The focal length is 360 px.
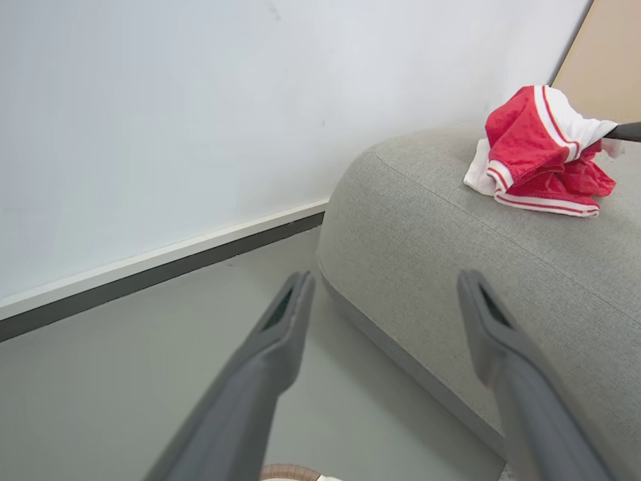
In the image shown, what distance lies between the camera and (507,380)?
0.218 feet

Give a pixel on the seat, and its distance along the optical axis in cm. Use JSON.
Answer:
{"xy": [567, 289], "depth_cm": 33.6}

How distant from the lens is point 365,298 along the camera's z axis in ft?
1.727

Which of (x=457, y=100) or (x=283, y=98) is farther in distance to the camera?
(x=457, y=100)

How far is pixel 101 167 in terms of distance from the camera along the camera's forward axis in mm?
504

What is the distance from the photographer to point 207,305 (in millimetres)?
646

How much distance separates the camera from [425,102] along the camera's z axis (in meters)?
0.889

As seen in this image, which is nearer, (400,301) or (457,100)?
(400,301)

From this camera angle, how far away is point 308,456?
1.537 ft

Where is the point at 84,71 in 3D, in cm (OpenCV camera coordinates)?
(-26.1, -18.9, 43.4)

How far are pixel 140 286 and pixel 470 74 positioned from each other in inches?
37.24

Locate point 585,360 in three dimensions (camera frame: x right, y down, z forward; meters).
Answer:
(0.269, 0.123, 0.319)

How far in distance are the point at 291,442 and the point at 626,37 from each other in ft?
5.215

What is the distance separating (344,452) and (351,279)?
0.242 m

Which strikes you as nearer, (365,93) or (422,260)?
(422,260)

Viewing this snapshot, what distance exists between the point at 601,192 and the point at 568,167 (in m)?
0.063

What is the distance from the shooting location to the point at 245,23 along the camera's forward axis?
517mm

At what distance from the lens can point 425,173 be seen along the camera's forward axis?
45.2cm

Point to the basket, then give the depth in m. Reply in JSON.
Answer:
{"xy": [288, 475], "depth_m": 0.316}
